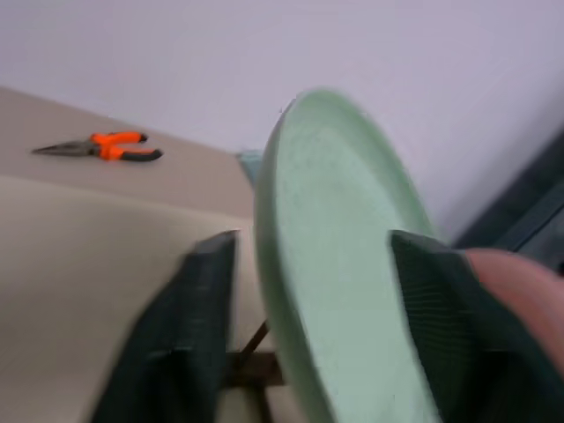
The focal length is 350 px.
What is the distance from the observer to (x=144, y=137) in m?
0.51

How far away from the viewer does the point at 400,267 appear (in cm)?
9.9

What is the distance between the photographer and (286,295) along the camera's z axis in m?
0.10

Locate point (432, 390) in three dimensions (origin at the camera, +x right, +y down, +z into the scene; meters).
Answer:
(0.034, 0.041, 0.079)

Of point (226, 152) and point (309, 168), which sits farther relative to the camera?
point (226, 152)

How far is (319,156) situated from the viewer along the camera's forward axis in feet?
0.67

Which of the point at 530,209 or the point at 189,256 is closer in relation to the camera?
the point at 189,256

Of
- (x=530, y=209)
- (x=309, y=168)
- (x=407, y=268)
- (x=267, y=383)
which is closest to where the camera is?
(x=407, y=268)

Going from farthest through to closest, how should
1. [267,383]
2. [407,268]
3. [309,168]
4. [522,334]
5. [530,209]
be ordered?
[530,209], [267,383], [309,168], [407,268], [522,334]

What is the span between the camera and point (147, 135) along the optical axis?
0.54 m

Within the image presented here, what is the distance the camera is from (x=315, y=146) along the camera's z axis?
20.2cm

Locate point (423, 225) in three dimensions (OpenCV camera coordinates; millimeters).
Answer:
(111, 10, 273)

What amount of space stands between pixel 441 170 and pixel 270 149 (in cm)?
89.3

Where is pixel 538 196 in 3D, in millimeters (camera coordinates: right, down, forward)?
(730, -47, 976)

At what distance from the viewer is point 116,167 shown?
1.436ft

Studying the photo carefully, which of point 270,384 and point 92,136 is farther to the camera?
point 92,136

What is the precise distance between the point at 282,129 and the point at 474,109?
0.84 meters

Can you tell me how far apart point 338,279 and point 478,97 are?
817 mm

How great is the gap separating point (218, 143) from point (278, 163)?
52.8 centimetres

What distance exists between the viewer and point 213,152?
2.023 feet

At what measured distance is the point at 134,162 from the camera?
0.47 m

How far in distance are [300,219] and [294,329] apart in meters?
0.08

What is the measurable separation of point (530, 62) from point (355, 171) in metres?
0.83
